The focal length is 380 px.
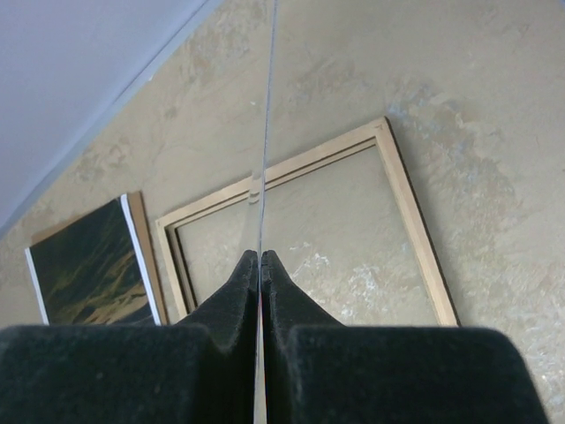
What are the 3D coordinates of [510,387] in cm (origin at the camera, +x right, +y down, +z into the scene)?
(1.8, 1.4, 3.1)

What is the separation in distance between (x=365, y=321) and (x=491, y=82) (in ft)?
0.870

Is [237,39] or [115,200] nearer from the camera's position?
[237,39]

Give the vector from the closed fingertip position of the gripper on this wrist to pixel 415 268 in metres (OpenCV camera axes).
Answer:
(0.143, 0.040, 0.244)

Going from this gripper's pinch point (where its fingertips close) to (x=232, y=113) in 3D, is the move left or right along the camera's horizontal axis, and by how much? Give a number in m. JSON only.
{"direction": "left", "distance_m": 0.055}

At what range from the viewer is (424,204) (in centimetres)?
38.9

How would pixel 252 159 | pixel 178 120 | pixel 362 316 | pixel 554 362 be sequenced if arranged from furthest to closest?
pixel 178 120, pixel 252 159, pixel 362 316, pixel 554 362

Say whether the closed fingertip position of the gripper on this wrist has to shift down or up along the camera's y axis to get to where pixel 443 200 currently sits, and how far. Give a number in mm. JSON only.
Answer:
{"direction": "up", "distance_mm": 29}

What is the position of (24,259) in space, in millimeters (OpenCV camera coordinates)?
(-504, 92, 715)

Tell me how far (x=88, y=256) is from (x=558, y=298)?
63.0 cm

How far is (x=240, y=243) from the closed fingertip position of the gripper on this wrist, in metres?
0.342

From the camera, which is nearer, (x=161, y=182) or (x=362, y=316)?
(x=362, y=316)

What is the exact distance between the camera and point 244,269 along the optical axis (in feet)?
0.384

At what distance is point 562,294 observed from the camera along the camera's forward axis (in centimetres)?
33.9

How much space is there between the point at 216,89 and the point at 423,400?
508 millimetres

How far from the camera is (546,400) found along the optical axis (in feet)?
1.135

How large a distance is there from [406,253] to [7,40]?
50.3 cm

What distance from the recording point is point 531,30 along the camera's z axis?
1.131 feet

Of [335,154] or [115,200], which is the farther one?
[115,200]

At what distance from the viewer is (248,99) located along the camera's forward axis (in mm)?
476

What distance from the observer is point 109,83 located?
0.557 m

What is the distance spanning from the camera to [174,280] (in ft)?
1.757

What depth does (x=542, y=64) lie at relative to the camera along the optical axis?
1.120 ft

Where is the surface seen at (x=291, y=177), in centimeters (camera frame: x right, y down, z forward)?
(1.0, -4.1, 45.1)

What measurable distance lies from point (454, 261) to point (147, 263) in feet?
1.347

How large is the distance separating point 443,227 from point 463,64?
155 millimetres

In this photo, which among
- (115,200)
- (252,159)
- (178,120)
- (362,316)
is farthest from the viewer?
(115,200)
